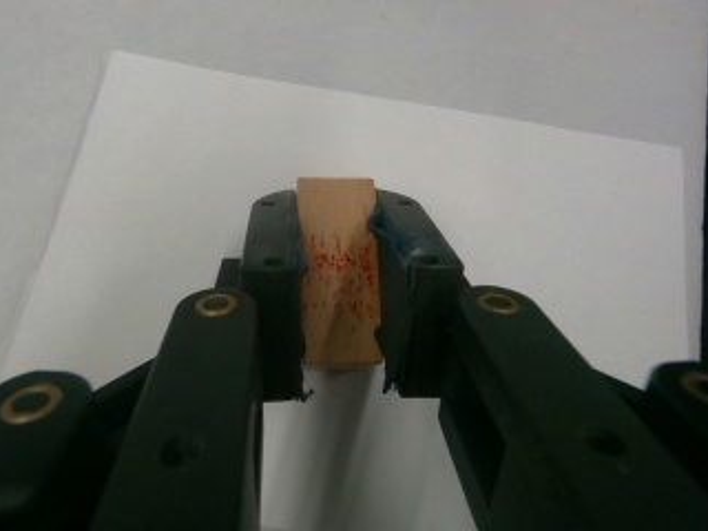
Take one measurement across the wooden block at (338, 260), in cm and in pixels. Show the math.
Physical span ≈ 3.9 cm
Edges: (336, 179), (342, 367)
Apparent span = √((342 - 336)² + (367 - 179)²) = 188 px
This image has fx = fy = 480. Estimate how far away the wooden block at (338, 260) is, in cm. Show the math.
Depth = focal length × physical span / apparent span = 480 × 3.9 / 188 = 10.0 cm
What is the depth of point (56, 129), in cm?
12.0
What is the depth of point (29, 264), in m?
0.112
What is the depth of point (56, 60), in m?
0.125
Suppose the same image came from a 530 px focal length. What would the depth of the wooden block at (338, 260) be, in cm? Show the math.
Depth = focal length × physical span / apparent span = 530 × 3.9 / 188 = 11.0 cm
